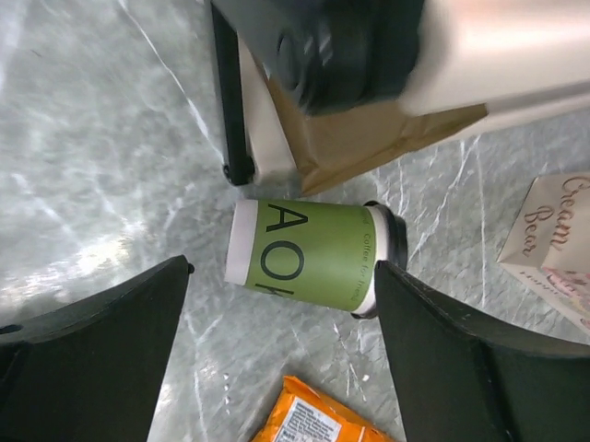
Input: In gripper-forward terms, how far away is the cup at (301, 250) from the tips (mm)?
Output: 54 millimetres
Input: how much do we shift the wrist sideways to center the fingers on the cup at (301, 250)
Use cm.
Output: 1.0 centimetres to the right
